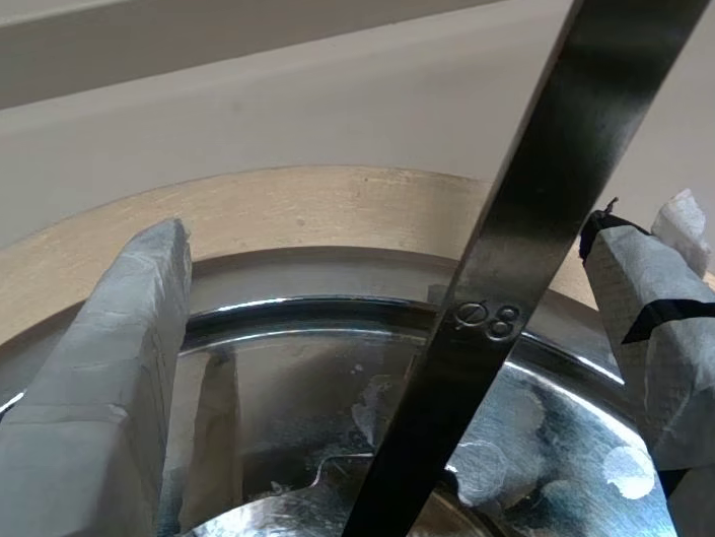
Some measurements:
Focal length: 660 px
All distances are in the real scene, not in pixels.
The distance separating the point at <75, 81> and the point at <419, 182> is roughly 9.8 cm.
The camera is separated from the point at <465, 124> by 18.0 cm.
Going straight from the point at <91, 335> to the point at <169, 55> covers 11.2 cm.
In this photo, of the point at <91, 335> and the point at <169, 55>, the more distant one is the point at <169, 55>.
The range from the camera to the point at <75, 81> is 17.5 cm.
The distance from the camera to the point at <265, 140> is 17.6 cm.
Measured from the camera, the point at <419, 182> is 16.4 cm away.
